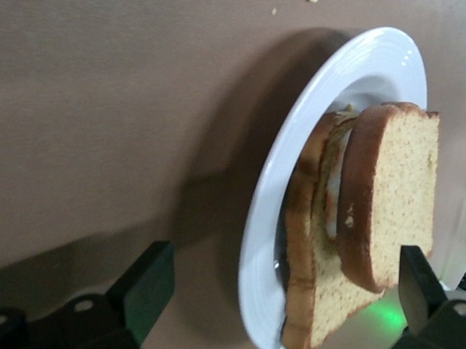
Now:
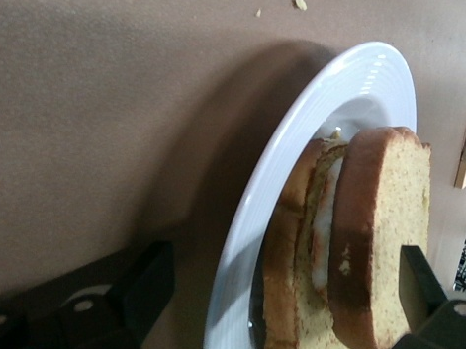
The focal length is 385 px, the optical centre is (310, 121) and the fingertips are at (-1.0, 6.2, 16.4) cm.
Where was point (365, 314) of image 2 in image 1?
[365, 258]
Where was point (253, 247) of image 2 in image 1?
[275, 205]
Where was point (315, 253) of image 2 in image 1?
[328, 210]
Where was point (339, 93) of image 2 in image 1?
[347, 76]
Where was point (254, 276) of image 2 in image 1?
[277, 228]
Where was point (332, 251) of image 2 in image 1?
[340, 208]
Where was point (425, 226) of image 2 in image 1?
[431, 187]
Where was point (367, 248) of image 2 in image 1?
[367, 207]
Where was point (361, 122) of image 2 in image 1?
[374, 95]
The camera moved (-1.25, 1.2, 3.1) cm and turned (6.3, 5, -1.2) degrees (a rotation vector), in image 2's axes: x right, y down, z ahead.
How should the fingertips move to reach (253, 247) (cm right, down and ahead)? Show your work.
Match in image 1: (275, 205)
Lens distortion: small, but the parallax is too slight for a reliable depth
Depth ≈ 14.7 cm
Right of the camera = (x - centre x) × depth / focal length = (253 - 310) × 14.7 / 385 = -2.2 cm
Down from the camera = (y - centre y) × depth / focal length = (247 - 121) × 14.7 / 385 = 4.8 cm
Offset = (right, down, depth) - fingertips = (-2.2, 4.8, 14.7) - (-1.0, 6.2, 16.4) = (-1.2, -1.4, -1.7) cm
Would the fingertips close on that exact spot? maybe
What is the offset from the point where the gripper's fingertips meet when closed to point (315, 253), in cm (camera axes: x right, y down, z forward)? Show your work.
Match in image 1: (328, 210)
Lens distortion: small
Corrected for the turn = (328, 210) rotated by (-6.3, -5, 1.2) degrees = (292, 256)
Shift in x = 292 - 315 = -23 px
Pixels from centre = 292 - 310 = -18 px
Depth = (focal length × move right - pixels from centre × move ahead) / shift = (385 × (-1.25) - (-18) × 3.1) / (-23) = (-481.25 - (-55.8)) / (-23) = -425.45 / (-23) = 18.5 cm
Right of the camera = (x - centre x) × depth / focal length = (315 - 310) × 18.5 / 385 = 0.2 cm
Down from the camera = (y - centre y) × depth / focal length = (253 - 121) × 18.5 / 385 = 6.3 cm
Offset = (right, down, depth) - fingertips = (0.2, 6.3, 18.5) - (-1.0, 6.2, 16.4) = (1.2, 0.1, 2.1) cm
Would the fingertips close on that exact spot? no
